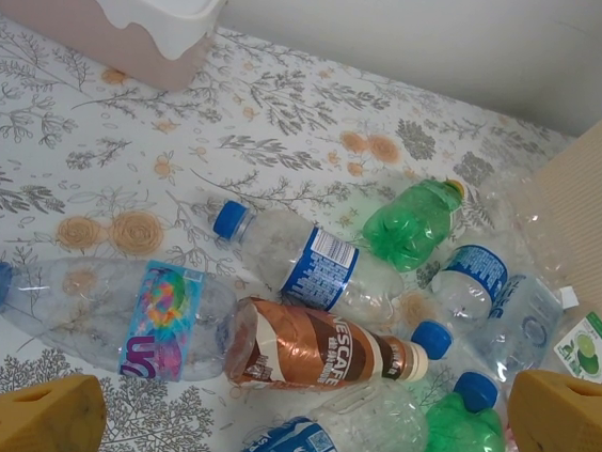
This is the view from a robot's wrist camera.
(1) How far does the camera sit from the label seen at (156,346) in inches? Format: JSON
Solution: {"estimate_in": 10.0}
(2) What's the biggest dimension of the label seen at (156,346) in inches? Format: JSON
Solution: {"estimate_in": 2.8}
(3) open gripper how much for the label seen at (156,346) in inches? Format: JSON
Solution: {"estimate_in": 1.5}
